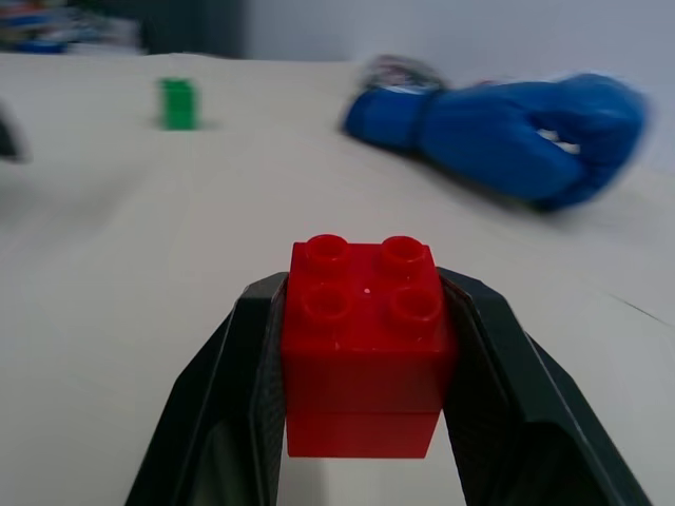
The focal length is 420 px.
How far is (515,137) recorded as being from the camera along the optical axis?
32.3cm

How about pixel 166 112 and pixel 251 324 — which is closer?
pixel 251 324

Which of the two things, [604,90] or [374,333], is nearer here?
[374,333]

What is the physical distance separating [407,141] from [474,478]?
1.275 ft

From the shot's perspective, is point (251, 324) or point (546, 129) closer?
point (251, 324)

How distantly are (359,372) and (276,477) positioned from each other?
0.02 m

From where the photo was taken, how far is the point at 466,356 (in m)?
0.07

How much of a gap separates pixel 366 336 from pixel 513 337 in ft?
0.08

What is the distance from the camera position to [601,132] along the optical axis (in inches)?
11.92

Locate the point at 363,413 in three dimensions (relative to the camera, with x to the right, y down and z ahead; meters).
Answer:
(0.006, 0.031, 0.081)

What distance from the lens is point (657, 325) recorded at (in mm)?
245

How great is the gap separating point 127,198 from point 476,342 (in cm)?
26.3

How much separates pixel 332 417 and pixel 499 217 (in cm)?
30.6

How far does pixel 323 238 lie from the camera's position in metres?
0.09

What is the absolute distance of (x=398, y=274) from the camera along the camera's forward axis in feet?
0.27

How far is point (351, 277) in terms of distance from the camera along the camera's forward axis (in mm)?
83

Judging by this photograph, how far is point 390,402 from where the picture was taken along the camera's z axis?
7.8 cm

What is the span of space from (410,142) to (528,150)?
0.422 ft

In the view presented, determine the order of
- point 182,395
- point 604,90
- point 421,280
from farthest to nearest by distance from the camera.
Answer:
point 604,90 → point 421,280 → point 182,395

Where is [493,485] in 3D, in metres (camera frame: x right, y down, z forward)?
(0.024, 0.035, 0.061)

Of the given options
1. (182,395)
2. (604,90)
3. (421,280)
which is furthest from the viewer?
(604,90)

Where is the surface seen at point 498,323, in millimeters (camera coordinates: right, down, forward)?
(26, 11, 66)

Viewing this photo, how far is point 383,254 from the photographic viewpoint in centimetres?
8.3
